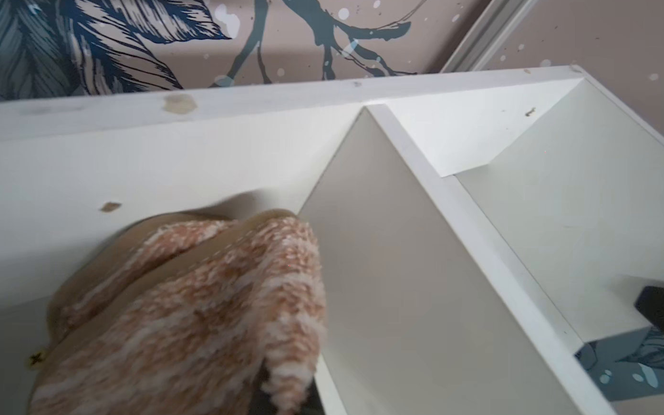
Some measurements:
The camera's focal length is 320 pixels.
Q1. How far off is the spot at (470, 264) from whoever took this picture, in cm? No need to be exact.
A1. Maybe 10 cm.

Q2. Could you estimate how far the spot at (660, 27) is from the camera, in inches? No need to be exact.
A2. I'd say 16 in.

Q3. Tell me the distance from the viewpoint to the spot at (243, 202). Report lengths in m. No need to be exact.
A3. It's about 0.13 m away.

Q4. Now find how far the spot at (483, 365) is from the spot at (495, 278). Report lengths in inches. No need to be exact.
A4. 1 in

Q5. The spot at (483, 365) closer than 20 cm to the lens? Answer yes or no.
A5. yes

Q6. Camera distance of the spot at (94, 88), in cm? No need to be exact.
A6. Depth: 32 cm.

